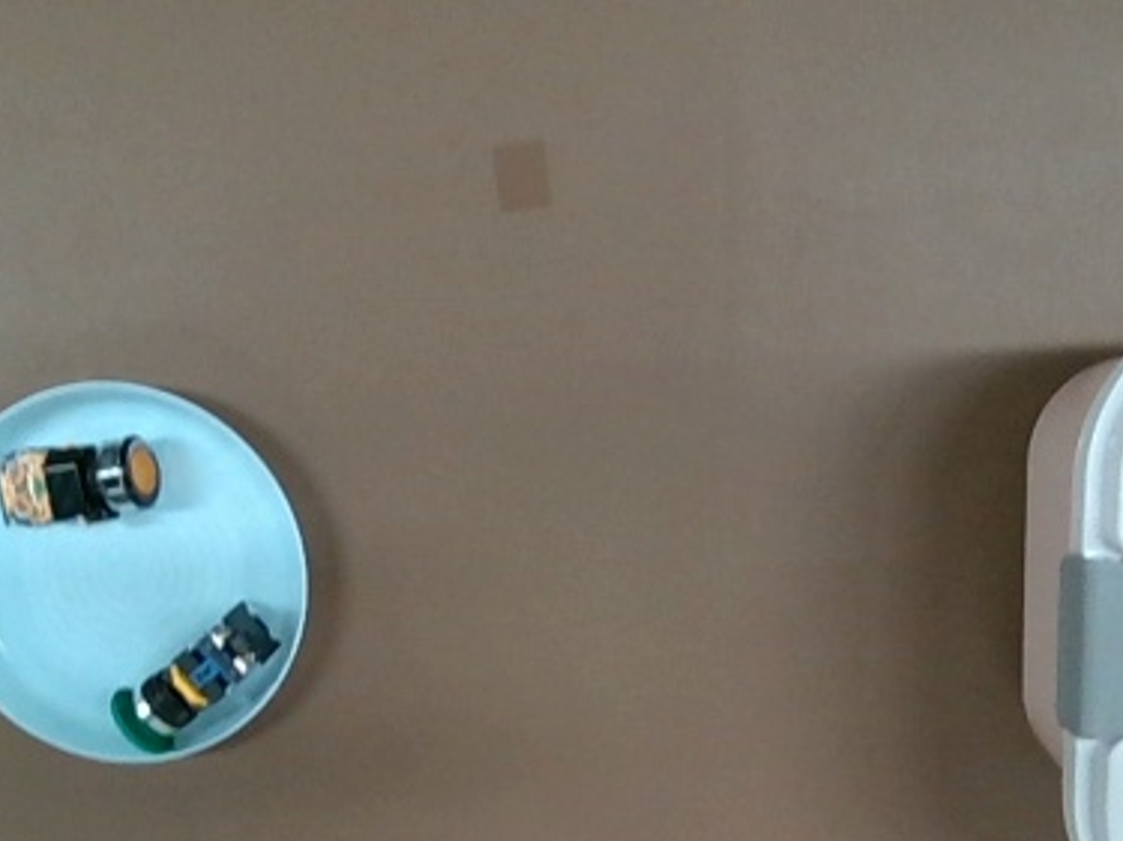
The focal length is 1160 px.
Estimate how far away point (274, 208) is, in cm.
53.4
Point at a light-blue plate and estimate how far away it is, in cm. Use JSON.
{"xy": [64, 615], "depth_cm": 57.4}
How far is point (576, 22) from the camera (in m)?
0.512
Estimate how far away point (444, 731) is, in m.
0.578
